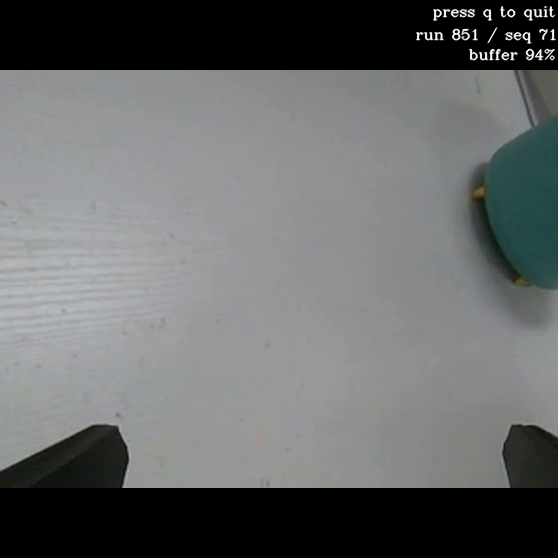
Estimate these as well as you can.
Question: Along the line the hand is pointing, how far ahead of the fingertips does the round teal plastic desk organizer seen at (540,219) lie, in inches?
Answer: 13.7in

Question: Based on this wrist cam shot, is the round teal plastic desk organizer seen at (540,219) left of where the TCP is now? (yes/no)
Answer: no

